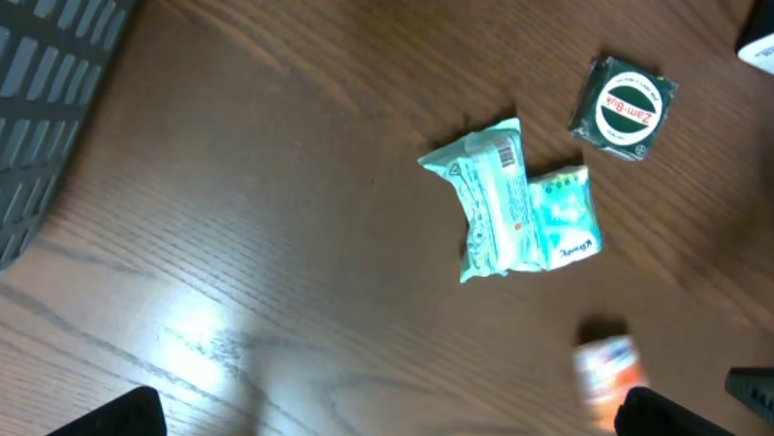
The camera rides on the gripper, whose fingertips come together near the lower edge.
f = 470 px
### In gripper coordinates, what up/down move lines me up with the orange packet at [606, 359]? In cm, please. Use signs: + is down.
20.0

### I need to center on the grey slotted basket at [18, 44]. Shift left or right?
left

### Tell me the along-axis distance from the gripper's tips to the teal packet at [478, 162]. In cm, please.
26.8

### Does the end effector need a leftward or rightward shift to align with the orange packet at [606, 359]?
right

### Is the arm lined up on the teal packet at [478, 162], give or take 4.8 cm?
Nope.

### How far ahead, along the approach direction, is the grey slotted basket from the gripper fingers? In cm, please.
14.7

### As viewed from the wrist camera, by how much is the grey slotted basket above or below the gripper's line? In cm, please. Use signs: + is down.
-6.4

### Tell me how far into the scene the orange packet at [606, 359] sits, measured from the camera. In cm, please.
41.9

